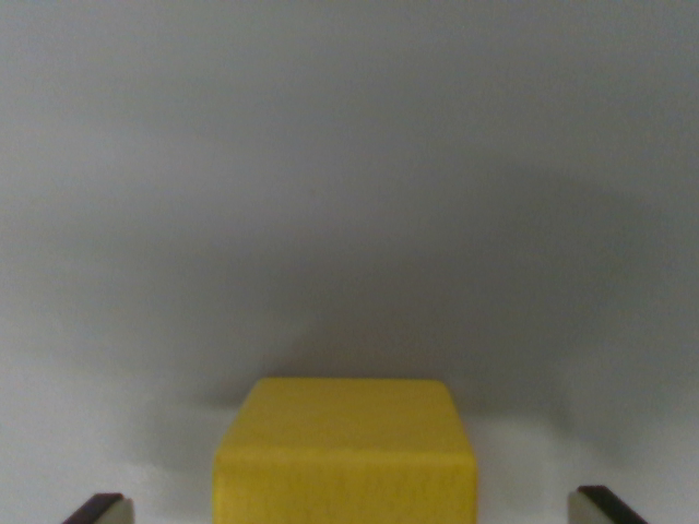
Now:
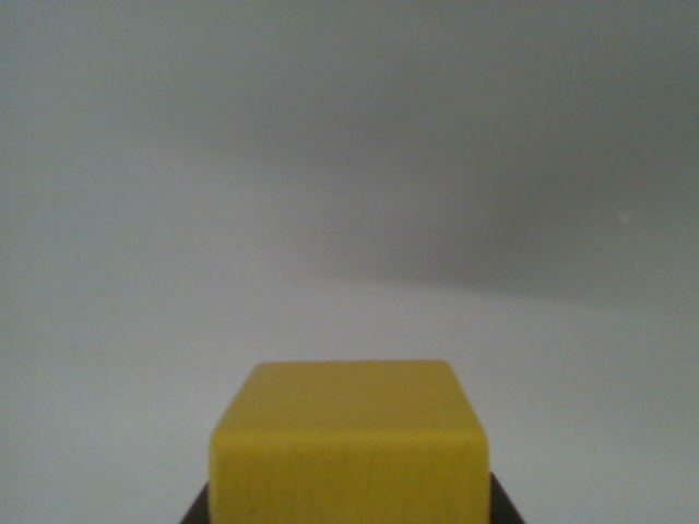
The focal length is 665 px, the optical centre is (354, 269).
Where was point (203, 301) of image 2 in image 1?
[78, 251]
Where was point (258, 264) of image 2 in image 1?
[166, 190]
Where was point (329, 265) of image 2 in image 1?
[283, 192]
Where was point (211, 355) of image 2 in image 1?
[92, 339]
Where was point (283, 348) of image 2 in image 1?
[209, 329]
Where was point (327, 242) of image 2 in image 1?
[279, 154]
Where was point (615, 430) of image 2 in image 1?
out of view
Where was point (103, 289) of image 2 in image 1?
out of view
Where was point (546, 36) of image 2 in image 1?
out of view
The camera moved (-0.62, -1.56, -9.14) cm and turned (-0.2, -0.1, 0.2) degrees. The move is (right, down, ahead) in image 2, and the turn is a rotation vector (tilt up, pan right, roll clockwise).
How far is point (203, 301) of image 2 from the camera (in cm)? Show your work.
In image 1: (78, 251)
Lens distortion: small
With the camera's turn undone = (78, 251) rotated by (0.2, 0.1, -0.2) degrees = (79, 250)
Disparity in x = 79 - 203 = -124 px
Pixels from centre = 79 - 354 = -275 px
Depth = (focal length * move right - pixels from centre * move ahead) / disparity = (665 * (-0.62) - (-275) * (-9.14)) / (-124) = (-412.3 - 2513.5) / (-124) = -2925.8 / (-124) = 23.6 cm
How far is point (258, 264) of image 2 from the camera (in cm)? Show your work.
In image 1: (166, 190)
Lens distortion: small
With the camera's turn undone = (166, 190) rotated by (0.2, 0.1, -0.2) degrees = (167, 188)
Disparity in x = 167 - 258 = -91 px
Pixels from centre = 167 - 354 = -187 px
Depth = (focal length * move right - pixels from centre * move ahead) / disparity = (665 * (-0.62) - (-187) * (-9.14)) / (-91) = (-412.3 - 1709.18) / (-91) = -2121.48 / (-91) = 23.3 cm
